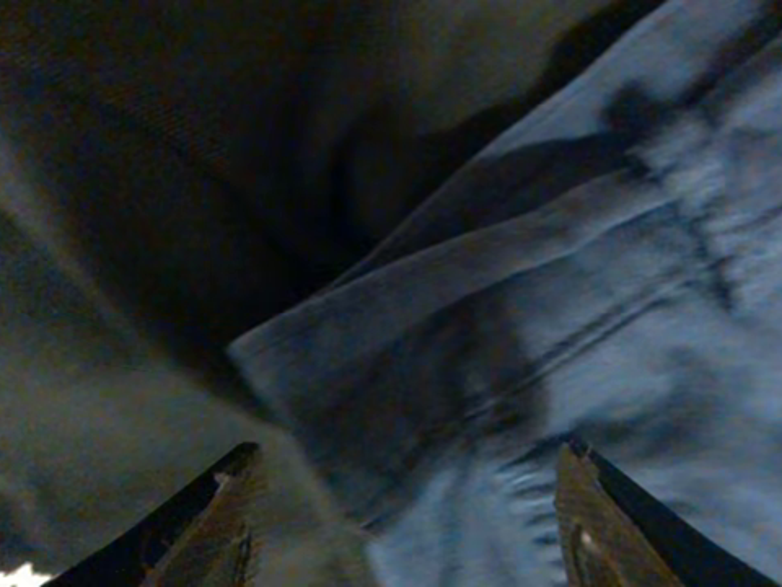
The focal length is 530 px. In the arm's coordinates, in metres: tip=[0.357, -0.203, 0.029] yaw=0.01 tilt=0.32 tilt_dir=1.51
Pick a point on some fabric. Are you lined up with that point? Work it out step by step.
Fabric: at (649, 292)
Where the gripper would land: (405, 466)
Error right in the picture ≈ 0.049 m
Error up in the picture ≈ 0.034 m
Picture right, in the arm's axes = (cos(yaw), sin(yaw)) = (cos(0.01), sin(0.01)) = (1.000, 0.010)
Picture up, in the arm's axes = (-sin(yaw), cos(yaw)) = (-0.010, 1.000)
Move = error right · picture right + error up · picture up = 0.049 · (1.000, 0.010) + 0.034 · (-0.010, 1.000) = (0.049, 0.034) m
Target = tip + move = (0.357, -0.203) + (0.049, 0.034) = (0.406, -0.169) m
Distance to move = √(0.049² + 0.034²) = 0.060 m
Lined up (within 0.02 m)? 0.060 ≥ 0.02, so no
